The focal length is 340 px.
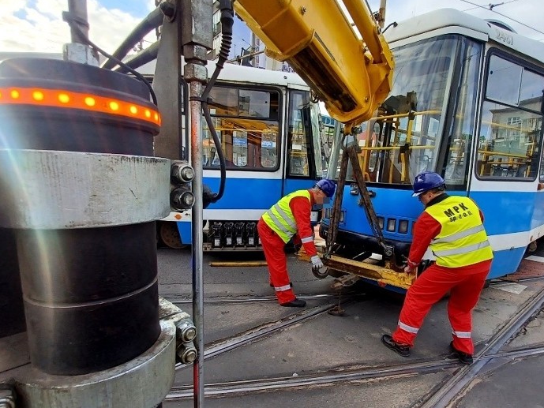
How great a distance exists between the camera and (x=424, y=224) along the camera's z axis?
308 centimetres

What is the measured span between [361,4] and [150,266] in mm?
3005

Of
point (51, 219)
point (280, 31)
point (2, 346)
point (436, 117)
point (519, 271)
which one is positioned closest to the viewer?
point (51, 219)

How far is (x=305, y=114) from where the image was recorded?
589 cm

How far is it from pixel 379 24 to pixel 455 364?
3.55 m

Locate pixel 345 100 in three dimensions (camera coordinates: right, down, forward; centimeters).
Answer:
(79, -110, 356)

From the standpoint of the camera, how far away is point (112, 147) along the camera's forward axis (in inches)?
35.5

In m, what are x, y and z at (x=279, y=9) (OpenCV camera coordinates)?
(0.06, -1.47, 2.54)

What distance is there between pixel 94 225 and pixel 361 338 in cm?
327

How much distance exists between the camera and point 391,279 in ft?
11.3

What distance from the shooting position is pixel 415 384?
278cm

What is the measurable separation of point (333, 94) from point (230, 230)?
125 inches

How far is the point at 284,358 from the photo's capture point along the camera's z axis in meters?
3.11

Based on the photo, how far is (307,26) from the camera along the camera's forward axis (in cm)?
270

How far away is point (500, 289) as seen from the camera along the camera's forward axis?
498 centimetres

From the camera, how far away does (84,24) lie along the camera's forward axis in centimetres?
117

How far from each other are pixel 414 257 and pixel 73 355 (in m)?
3.00

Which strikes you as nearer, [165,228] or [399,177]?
[399,177]

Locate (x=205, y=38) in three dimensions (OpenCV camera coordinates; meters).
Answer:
(-0.22, -0.56, 1.16)

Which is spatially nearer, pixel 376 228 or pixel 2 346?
pixel 2 346

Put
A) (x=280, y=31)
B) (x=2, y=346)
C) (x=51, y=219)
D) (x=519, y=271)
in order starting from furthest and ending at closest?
(x=519, y=271) → (x=280, y=31) → (x=2, y=346) → (x=51, y=219)

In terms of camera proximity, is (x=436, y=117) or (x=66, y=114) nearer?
(x=66, y=114)

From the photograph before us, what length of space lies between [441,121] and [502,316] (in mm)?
2575
